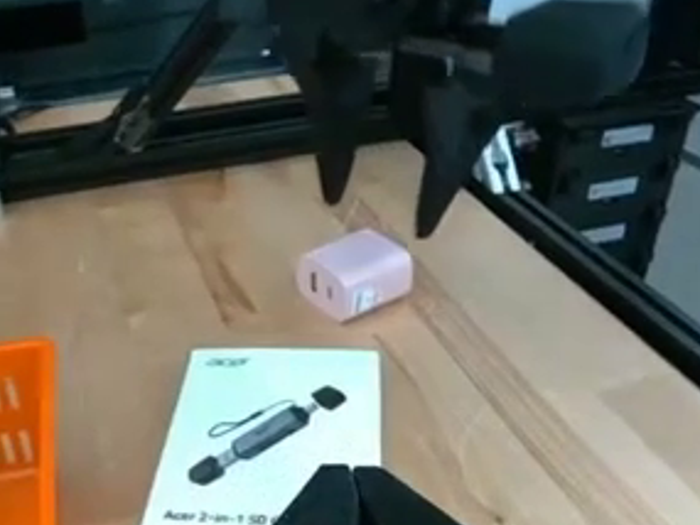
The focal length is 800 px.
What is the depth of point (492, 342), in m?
0.386
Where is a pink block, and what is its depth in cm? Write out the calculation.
Location: (357, 271)
Edge pixels: (304, 296), (406, 252)
Apparent span = sqrt((406 - 304)^2 + (296 - 252)^2) = 111 px
Actual span ≈ 5.7 cm
Distance from the camera = focal length * actual span / apparent span = 800 * 5.7 / 111 = 41.1 cm
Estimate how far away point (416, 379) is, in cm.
36.5
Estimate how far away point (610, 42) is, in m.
0.289
